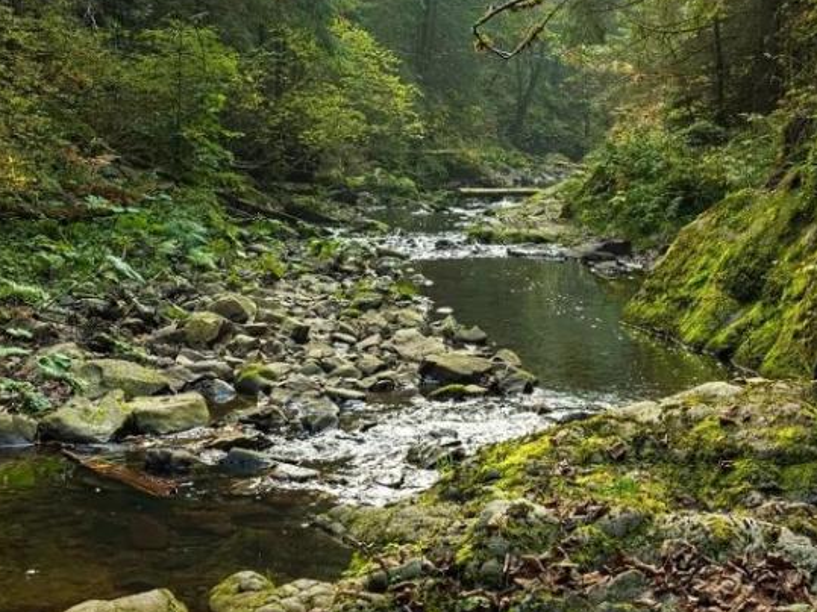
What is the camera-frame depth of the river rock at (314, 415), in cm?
715.6
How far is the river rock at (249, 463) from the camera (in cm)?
612.5
